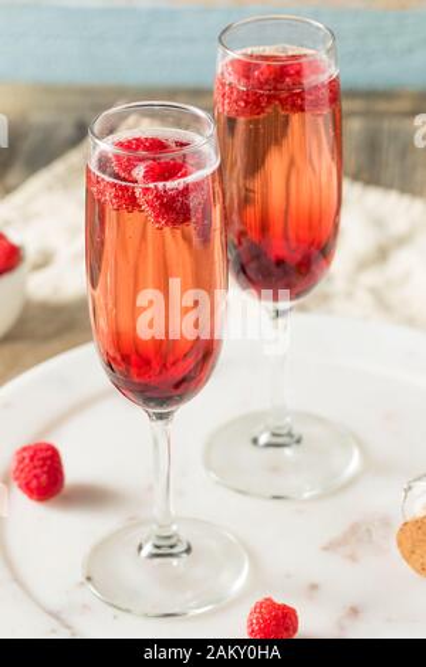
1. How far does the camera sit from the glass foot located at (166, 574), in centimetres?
That's 82.3 centimetres.
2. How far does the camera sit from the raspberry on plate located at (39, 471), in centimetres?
That's 85.0 centimetres.
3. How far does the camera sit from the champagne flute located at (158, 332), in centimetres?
That's 75.9 centimetres.
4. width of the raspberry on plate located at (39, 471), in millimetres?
Around 21 millimetres, I'd say.
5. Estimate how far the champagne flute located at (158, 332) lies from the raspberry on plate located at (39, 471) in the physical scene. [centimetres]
Roughly 11.9 centimetres.
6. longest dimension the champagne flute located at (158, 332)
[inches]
Looks like 7.3 inches.
